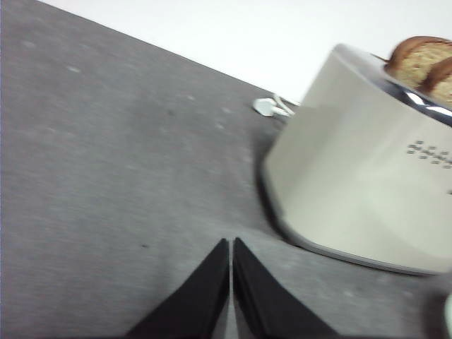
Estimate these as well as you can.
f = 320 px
Query: The gripper needs to line up with the toaster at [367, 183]; what side-to-side move does that take? (Unit: millimeters)
Result: right: 116 millimetres
Query: how far ahead along the gripper direction is the toaster
(Unit: millimeters)
Result: 150 millimetres
